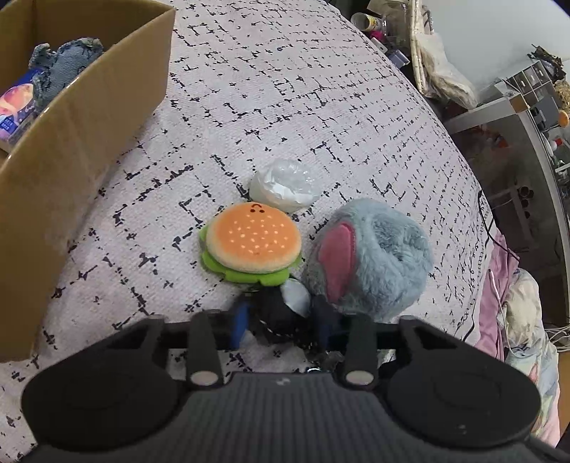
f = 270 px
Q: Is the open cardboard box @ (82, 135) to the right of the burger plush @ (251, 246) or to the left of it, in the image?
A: left
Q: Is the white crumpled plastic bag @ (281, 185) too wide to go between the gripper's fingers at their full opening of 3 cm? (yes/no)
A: yes
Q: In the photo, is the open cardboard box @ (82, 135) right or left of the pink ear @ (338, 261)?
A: left
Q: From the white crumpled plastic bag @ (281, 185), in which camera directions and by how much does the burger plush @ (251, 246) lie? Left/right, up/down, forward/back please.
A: left 1.7 cm, down 3.7 cm, back 1.5 cm
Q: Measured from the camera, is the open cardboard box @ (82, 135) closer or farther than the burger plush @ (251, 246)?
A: closer
